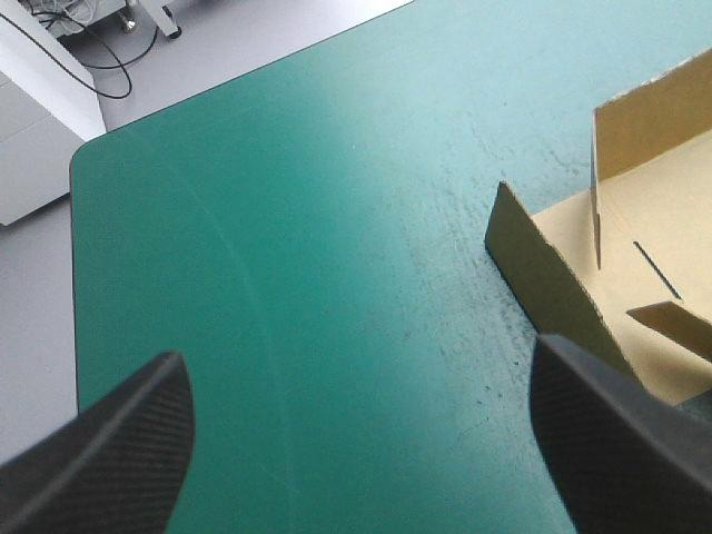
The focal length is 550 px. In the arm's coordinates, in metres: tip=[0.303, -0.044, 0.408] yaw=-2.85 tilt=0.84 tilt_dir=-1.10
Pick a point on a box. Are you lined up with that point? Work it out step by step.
Box: at (606, 269)
Going straight down, the gripper lands at: (451, 474)
Gap right in the image ≈ 0.143 m
Gap up in the image ≈ 0.148 m
Image right, in the arm's axes = (cos(yaw), sin(yaw)) = (cos(-2.85), sin(-2.85)) = (-0.958, -0.287)
Image up, in the arm's axes = (-sin(yaw), cos(yaw)) = (0.287, -0.958)
Move = gap right × image right + gap up × image up = 0.143 × (-0.958, -0.287) + 0.148 × (0.287, -0.958) = (-0.095, -0.183) m
Target = tip + move = (0.303, -0.044) + (-0.095, -0.183) = (0.208, -0.227) m
Length of the move = √((-0.095)² + (-0.183)²) = 0.206 m
Lined up (within 0.02 m)? 0.206 ≥ 0.02, so no
